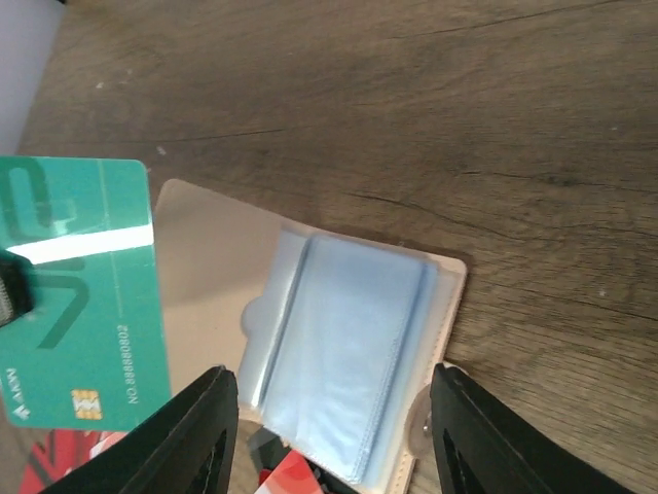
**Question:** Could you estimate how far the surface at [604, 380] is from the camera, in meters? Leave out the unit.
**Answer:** 0.131

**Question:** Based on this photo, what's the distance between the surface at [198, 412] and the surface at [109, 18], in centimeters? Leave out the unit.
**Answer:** 54.7

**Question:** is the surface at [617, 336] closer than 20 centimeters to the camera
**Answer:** yes

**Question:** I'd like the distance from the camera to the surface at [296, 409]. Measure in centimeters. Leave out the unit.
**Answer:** 18.3

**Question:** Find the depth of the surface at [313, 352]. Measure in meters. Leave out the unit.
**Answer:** 0.185

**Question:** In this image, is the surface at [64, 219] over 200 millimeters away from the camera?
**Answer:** no

